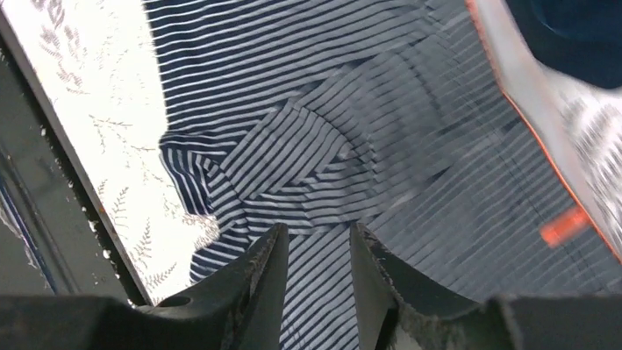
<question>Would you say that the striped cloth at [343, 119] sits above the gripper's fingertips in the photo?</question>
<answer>Yes.</answer>
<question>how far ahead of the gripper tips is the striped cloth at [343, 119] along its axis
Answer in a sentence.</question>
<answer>Only counting the approach direction, the striped cloth at [343, 119] is forward of the fingertip plane by 12.6 centimetres.</answer>
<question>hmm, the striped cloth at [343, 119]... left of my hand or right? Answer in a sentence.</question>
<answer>With respect to the fingers, the striped cloth at [343, 119] is located on the right.</answer>
